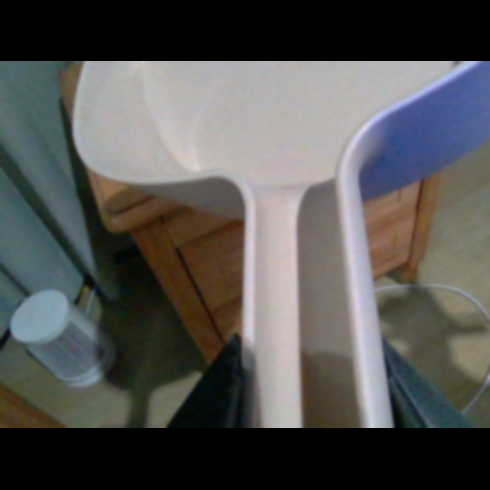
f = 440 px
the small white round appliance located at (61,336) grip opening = 4.5 inches
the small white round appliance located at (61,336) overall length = 8.1 inches
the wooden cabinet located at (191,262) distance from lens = 21.9 inches
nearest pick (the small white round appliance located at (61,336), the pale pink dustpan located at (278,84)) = the pale pink dustpan
